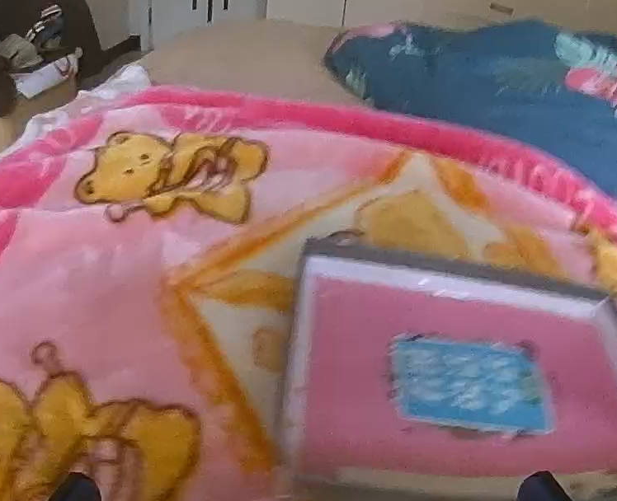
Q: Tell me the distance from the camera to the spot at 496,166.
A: 62.0cm
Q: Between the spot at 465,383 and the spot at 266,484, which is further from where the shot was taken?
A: the spot at 465,383
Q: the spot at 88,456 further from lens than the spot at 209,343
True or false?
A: false
